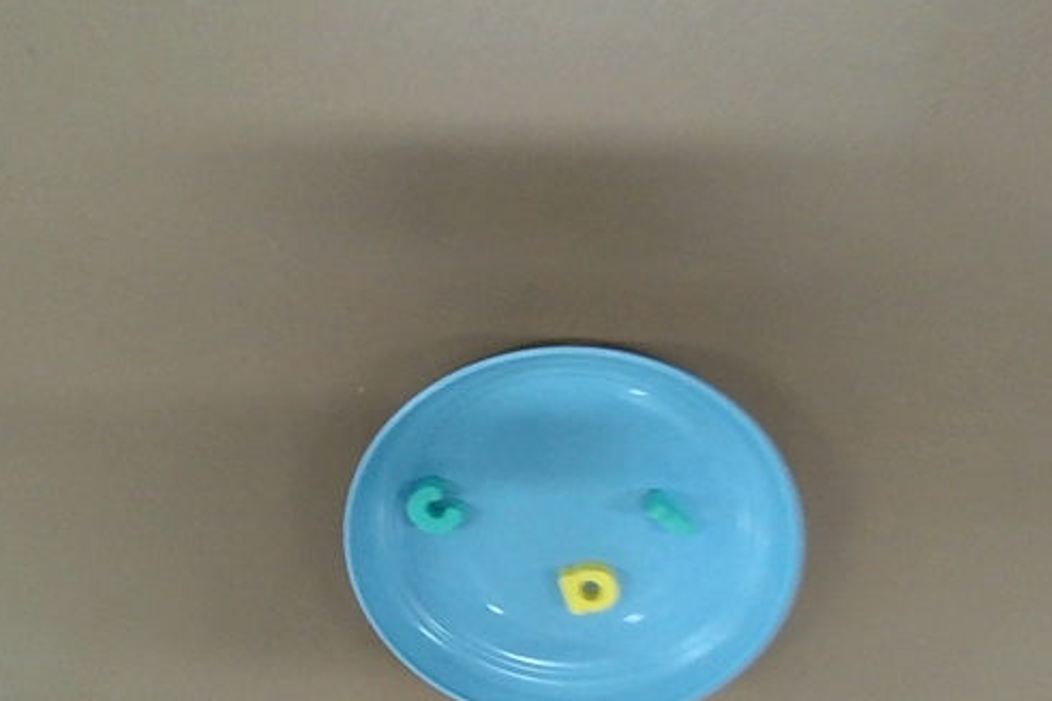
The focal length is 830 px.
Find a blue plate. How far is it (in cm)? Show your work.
Location: (577, 524)
Edge pixels: (346, 537), (802, 537)
Span in pixels = 802 - 346 = 456 px
Actual span ~ 19.5 cm
Depth = focal length * actual span / span in pixels = 830 * 19.5 / 456 = 35.5 cm
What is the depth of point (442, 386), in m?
0.324
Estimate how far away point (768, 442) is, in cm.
32.9
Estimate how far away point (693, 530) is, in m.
0.374
